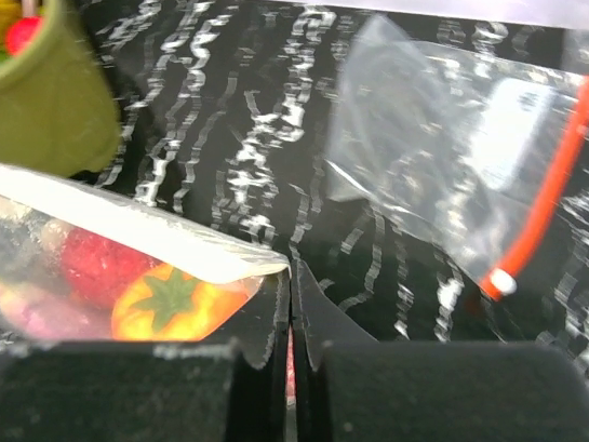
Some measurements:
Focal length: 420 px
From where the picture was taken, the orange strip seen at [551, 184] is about 399 mm away.
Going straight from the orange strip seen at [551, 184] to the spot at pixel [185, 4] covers 509 mm.
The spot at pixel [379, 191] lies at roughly 413 mm from the camera.
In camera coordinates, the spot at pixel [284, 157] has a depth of 455 mm.
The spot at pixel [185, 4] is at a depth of 578 mm.
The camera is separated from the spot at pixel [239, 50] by 529 mm.
